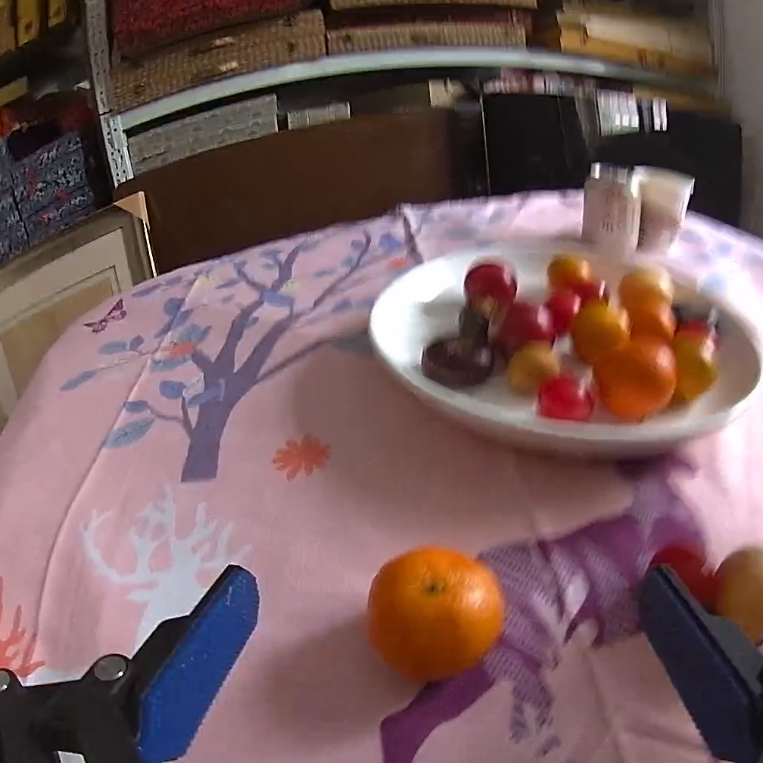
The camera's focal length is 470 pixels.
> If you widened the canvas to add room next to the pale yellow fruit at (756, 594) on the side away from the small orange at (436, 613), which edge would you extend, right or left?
right
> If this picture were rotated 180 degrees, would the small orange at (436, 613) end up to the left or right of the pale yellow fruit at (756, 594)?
right
